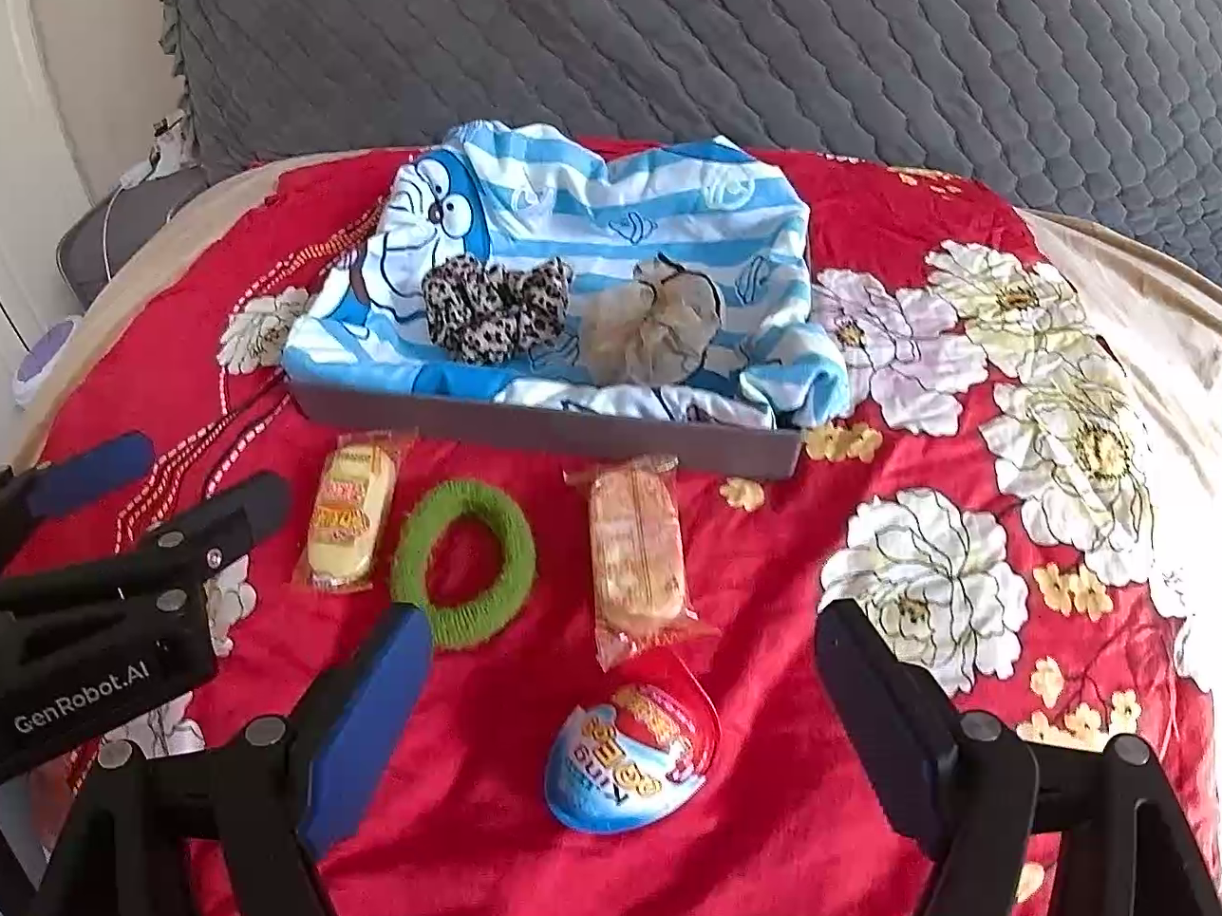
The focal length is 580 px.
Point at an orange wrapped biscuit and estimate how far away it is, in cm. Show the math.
Location: (638, 553)
Opposite edges: (592, 569), (684, 560)
Span in the image = sqrt((684 - 592)^2 + (569 - 560)^2) = 92 px
Physical span: about 3.8 cm
Distance from the camera = focal length * physical span / span in the image = 580 * 3.8 / 92 = 24.0 cm
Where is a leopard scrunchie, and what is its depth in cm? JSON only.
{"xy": [496, 311], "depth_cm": 33.9}
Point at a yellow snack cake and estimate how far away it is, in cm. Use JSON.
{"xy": [348, 515], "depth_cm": 26.6}
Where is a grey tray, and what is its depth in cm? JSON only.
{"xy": [538, 430], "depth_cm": 29.6}
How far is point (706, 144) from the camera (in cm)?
36.2
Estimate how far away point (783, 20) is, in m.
0.484
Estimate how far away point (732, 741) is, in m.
0.212
